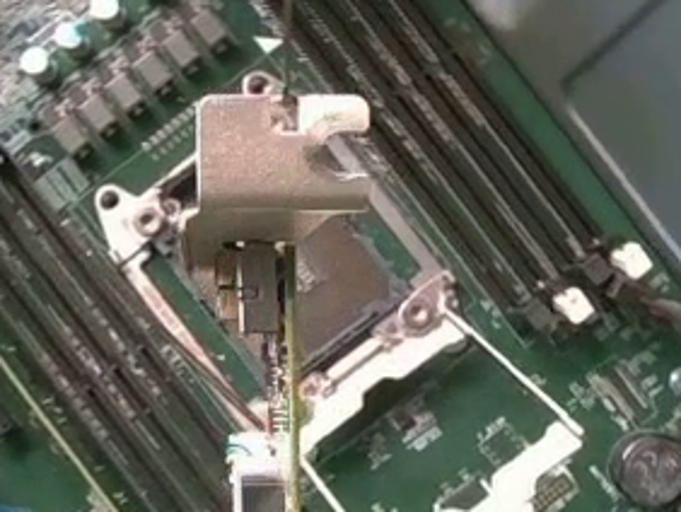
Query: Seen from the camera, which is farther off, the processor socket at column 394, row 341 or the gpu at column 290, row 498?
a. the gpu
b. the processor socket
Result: b
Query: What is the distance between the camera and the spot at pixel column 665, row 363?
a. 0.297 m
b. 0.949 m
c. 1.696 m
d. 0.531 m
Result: a
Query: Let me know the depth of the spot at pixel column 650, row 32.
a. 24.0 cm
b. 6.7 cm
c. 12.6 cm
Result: a
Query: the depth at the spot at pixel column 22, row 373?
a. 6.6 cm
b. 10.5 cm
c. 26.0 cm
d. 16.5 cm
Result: c
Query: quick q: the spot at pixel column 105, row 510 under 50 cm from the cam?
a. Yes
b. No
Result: a
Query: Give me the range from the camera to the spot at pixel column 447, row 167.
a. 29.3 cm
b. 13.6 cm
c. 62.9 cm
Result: a
